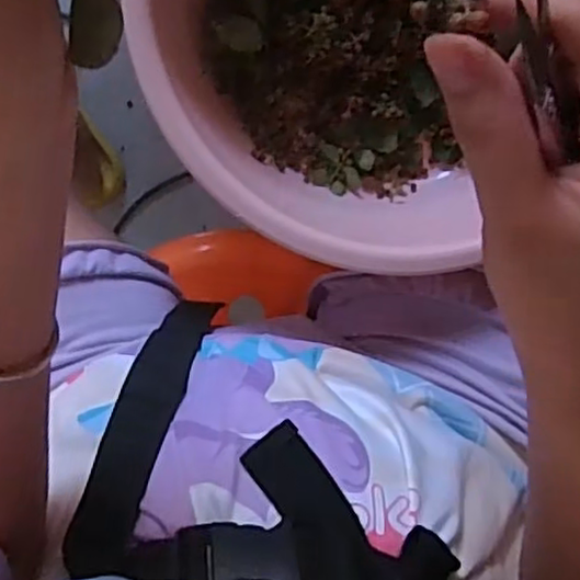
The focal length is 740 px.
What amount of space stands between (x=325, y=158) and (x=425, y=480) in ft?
0.801

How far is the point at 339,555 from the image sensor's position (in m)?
0.340

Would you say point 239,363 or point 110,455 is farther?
point 239,363

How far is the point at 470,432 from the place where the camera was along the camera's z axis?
1.503ft

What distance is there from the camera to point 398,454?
1.296 feet

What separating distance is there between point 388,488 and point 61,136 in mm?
243

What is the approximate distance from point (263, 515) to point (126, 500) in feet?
0.208

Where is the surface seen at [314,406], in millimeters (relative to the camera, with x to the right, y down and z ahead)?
(13, 60, 397)

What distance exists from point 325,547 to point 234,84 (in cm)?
31.2

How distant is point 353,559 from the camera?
1.118ft

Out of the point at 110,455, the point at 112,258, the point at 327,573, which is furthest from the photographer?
the point at 112,258

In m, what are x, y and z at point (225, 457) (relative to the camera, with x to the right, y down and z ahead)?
(-0.031, 0.079, 0.364)

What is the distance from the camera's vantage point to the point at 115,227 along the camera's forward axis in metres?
0.959

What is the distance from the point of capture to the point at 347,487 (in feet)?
1.202

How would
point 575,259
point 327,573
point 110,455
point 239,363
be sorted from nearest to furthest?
1. point 575,259
2. point 327,573
3. point 110,455
4. point 239,363

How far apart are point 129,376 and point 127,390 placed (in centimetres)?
1.2

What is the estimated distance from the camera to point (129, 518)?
13.58 inches

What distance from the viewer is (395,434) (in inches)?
15.98

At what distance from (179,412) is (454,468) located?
5.89 inches

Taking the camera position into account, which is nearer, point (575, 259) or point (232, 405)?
point (575, 259)

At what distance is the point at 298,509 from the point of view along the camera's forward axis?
0.352 meters

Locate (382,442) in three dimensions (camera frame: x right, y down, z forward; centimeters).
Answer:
(4.8, 7.9, 39.7)

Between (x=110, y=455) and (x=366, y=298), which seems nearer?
(x=110, y=455)
